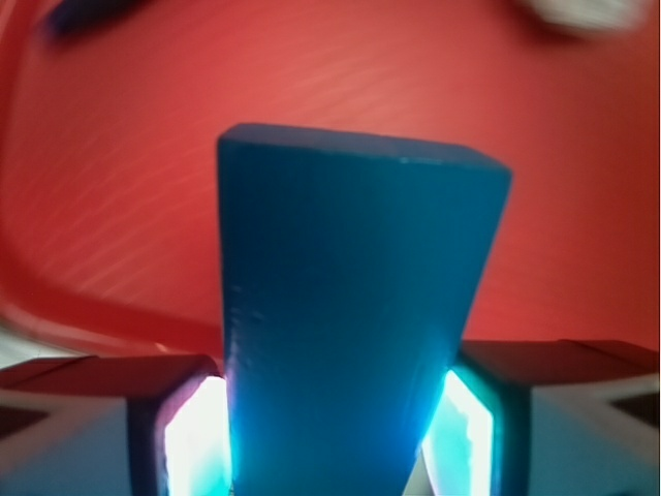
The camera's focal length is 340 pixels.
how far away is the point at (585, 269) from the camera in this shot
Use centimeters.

16.9 centimeters

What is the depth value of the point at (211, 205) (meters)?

0.152 meters

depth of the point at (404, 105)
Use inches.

5.8 inches

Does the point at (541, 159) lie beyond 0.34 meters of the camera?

no

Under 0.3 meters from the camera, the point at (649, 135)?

yes

